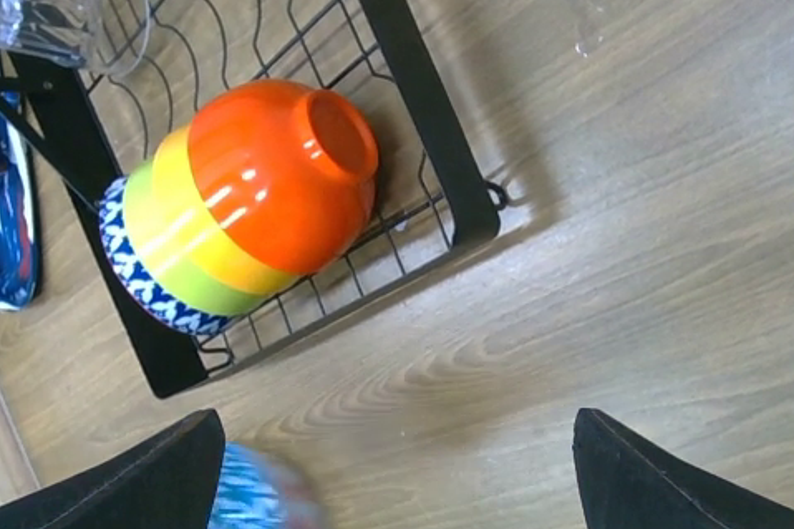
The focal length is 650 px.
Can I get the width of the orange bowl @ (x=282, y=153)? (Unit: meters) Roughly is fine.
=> 0.10
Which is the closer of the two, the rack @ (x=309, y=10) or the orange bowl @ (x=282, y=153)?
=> orange bowl
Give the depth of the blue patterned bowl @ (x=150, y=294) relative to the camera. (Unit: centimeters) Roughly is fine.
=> 38
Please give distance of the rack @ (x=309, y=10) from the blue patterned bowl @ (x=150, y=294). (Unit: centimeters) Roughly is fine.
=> 20
